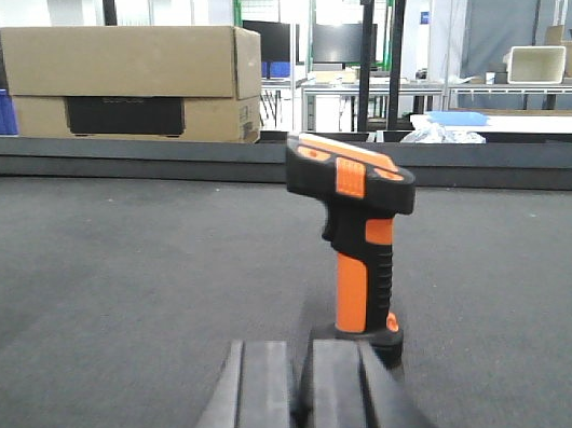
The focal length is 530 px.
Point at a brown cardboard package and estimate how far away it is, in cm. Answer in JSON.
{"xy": [194, 73], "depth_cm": 105.8}
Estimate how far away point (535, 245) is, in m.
0.716
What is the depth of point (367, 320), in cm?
43.1
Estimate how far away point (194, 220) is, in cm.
83.6
